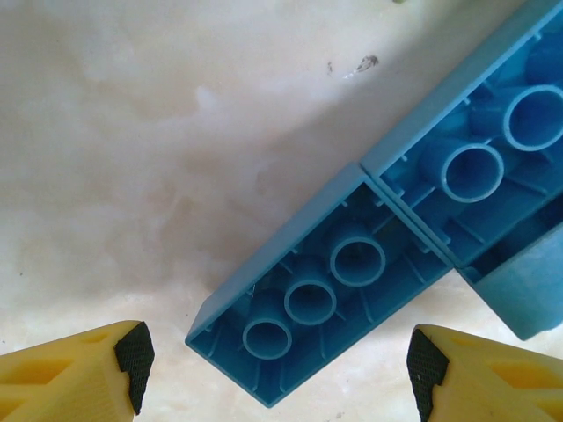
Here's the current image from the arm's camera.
Compared with the jaws, is the blue lego @ (345, 263) on the left or the right? Answer: right
how far is the blue lego @ (345, 263) off the gripper line vertically in the hand cam
[m] Answer: up: 0.022m
